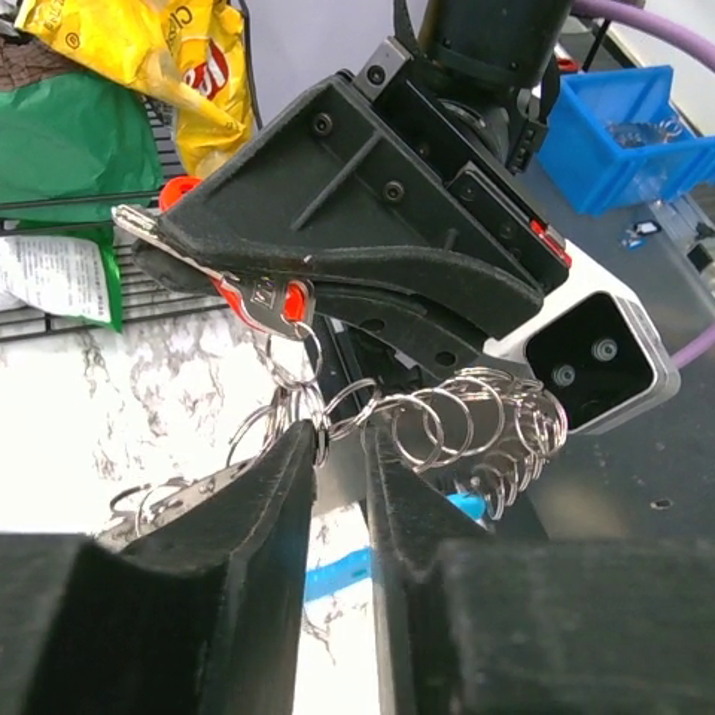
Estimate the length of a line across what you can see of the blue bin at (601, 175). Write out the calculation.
Real span ~ 17.8 cm
Edges: (631, 69), (643, 201)
Span in pixels = sqrt((643 - 631)**2 + (201 - 69)**2) = 133 px
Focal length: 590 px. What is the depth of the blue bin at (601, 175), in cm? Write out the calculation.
Distance = focal length * real span / span in pixels = 590 * 17.8 / 133 = 79.0 cm
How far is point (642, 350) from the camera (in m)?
0.199
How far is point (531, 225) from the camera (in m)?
0.191
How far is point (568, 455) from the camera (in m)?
0.592
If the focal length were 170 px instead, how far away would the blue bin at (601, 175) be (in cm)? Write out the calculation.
Distance = focal length * real span / span in pixels = 170 * 17.8 / 133 = 22.8 cm
